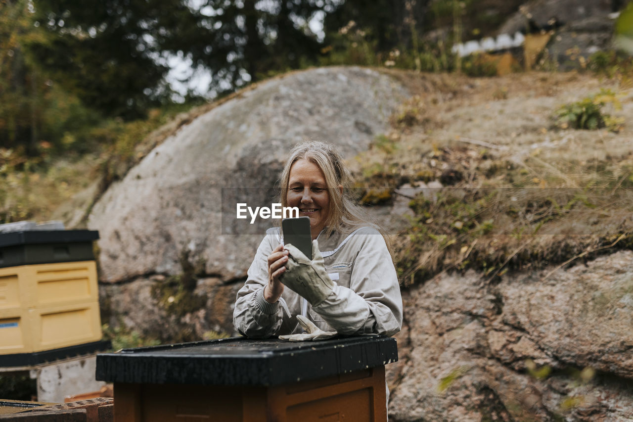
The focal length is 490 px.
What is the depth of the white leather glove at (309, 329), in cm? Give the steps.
Edges: (279, 335), (335, 335)
Real size ≈ 22.8 cm
Size in pixels = 335 - 279 = 56 px
Distance = focal length × real size / size in pixels = 490 × 22.8 / 56 = 199.5 cm
